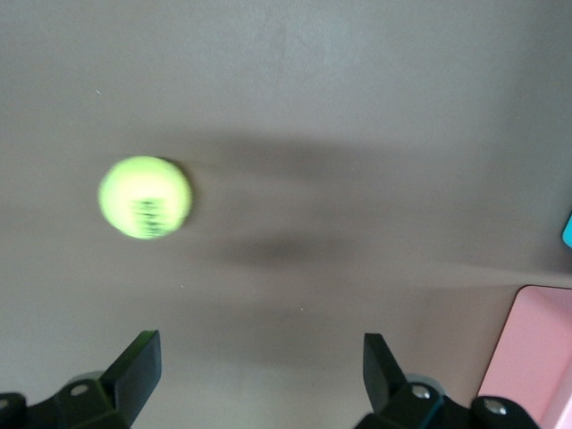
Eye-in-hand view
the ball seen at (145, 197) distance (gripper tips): 6.9 inches.
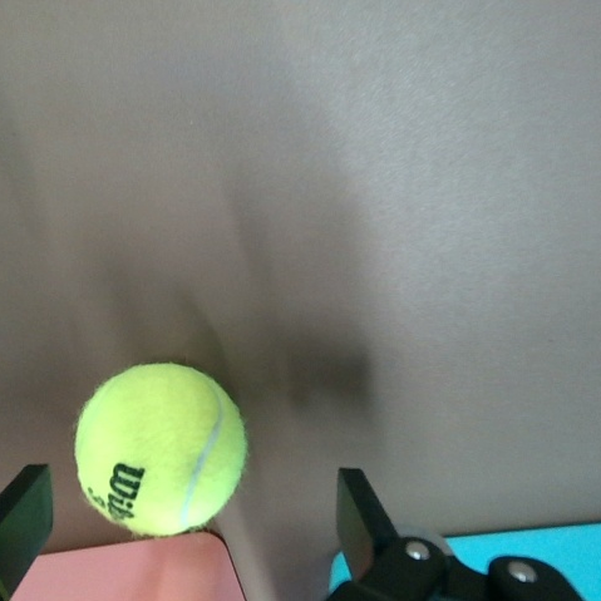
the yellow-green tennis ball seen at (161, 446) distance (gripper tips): 0.7 inches.
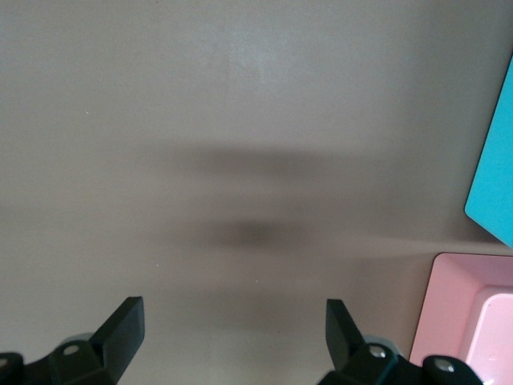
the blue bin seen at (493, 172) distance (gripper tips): 12.3 inches.
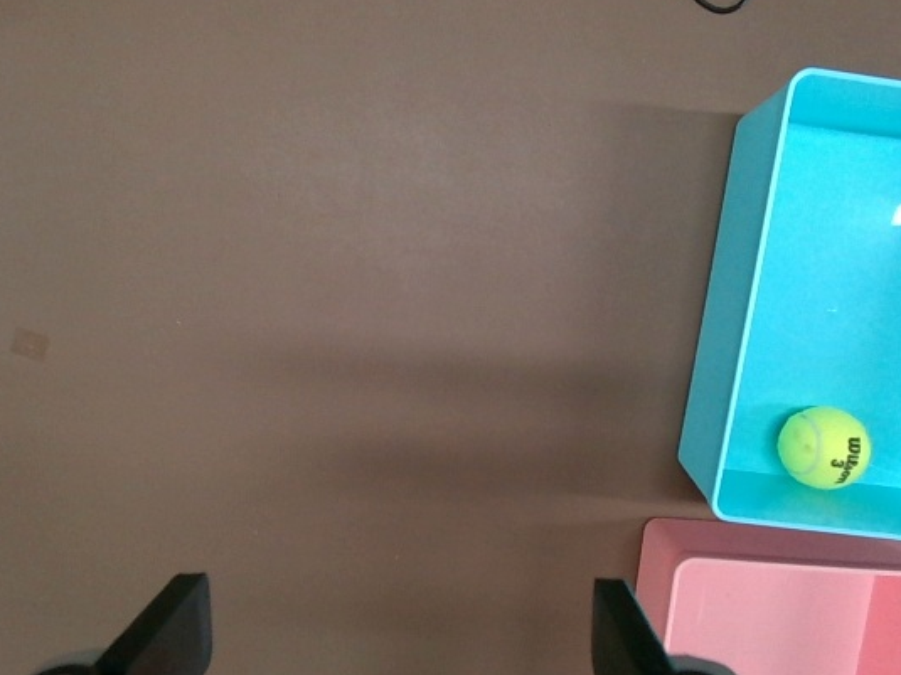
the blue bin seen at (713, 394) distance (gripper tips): 16.0 inches.
